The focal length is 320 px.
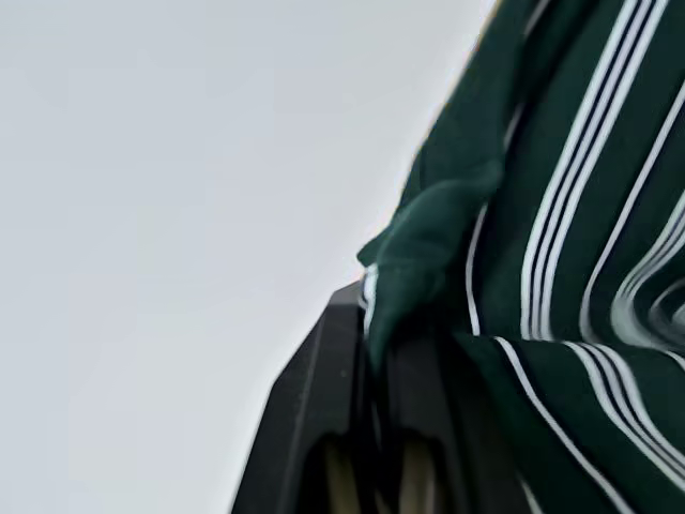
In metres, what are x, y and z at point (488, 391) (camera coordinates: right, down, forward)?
(0.025, 0.022, 0.059)

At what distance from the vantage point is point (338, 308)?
69 millimetres

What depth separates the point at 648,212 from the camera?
0.130m

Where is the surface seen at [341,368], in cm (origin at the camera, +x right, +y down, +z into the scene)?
(-0.1, 1.8, 6.0)

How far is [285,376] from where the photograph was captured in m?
0.061

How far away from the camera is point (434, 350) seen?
0.197ft

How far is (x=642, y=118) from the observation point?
4.87 inches

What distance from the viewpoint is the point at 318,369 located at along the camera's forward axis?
61 mm

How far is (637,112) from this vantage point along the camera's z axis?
0.123 metres

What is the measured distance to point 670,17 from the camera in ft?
0.379

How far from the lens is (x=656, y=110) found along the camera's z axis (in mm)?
123
